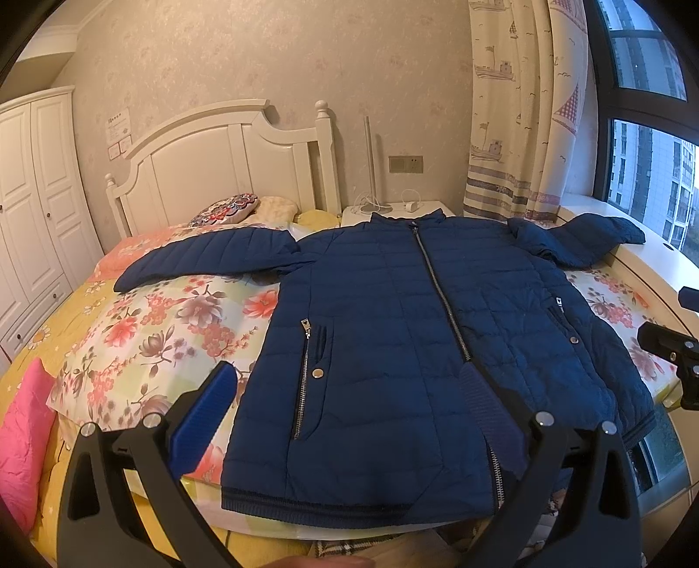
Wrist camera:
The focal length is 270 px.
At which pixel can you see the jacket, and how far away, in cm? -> (392, 350), 30.7 centimetres
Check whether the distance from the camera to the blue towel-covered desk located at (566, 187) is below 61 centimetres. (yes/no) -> no blue towel-covered desk in view
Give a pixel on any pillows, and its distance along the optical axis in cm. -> (225, 210), 101.1 centimetres
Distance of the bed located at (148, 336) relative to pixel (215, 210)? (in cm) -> 90.6 centimetres
